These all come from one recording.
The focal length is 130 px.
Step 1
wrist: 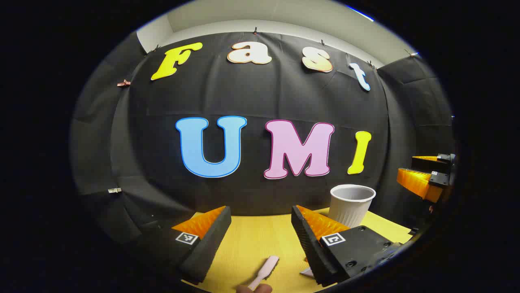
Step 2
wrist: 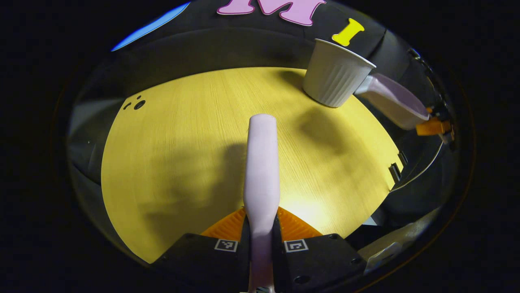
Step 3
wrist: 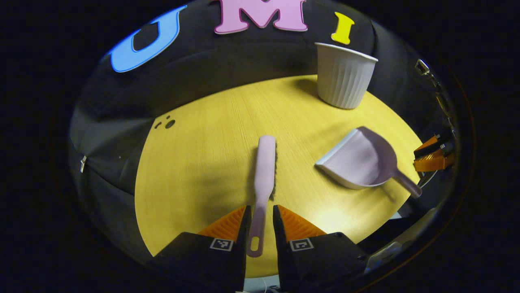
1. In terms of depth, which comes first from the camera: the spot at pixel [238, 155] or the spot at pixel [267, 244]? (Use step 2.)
spot at pixel [267, 244]
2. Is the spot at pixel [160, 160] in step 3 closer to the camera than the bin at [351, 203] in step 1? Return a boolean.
True
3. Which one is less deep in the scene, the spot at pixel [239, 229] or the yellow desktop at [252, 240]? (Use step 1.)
yellow desktop at [252, 240]
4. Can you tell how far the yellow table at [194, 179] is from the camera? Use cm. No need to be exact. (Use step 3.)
23
